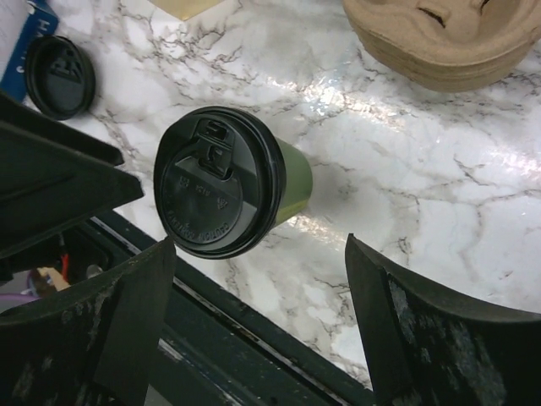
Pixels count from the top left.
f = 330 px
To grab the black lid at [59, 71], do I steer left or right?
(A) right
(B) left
B
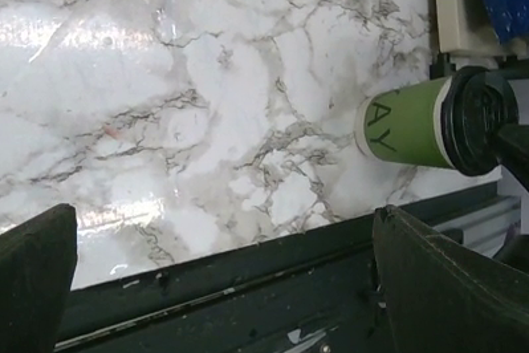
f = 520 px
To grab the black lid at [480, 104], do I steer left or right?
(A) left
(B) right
B
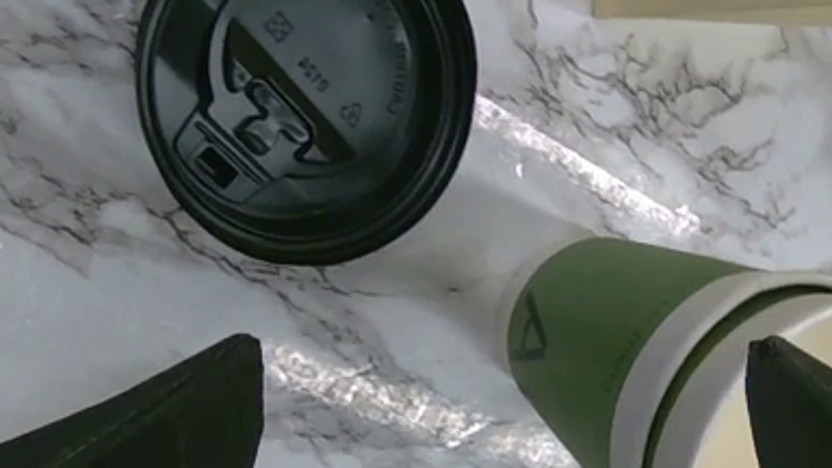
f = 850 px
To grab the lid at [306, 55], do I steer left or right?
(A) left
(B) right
A
